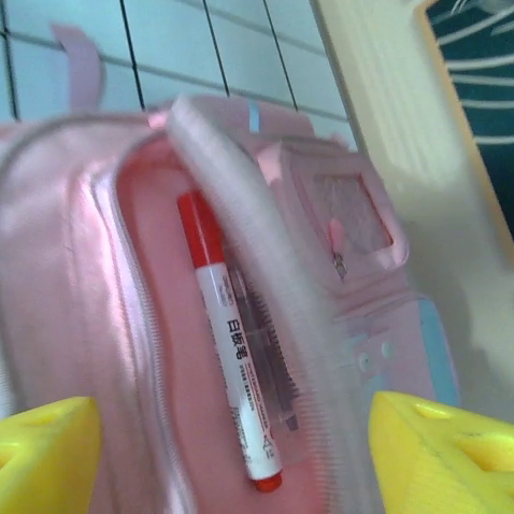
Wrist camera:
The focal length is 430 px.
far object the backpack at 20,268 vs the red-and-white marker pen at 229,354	the red-and-white marker pen
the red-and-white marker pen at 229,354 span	15cm
